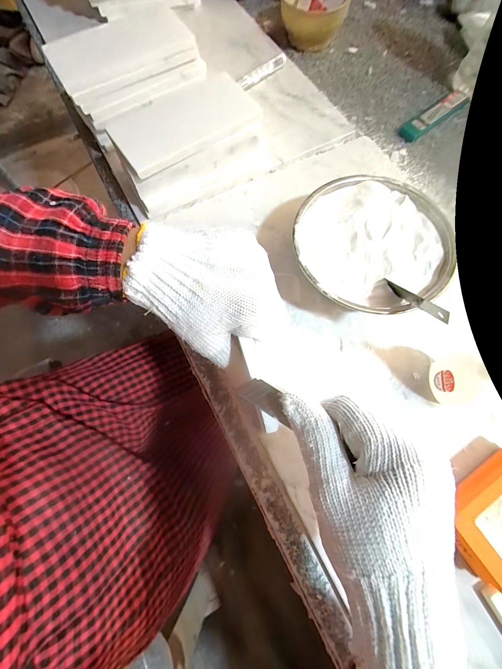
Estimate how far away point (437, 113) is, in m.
0.386
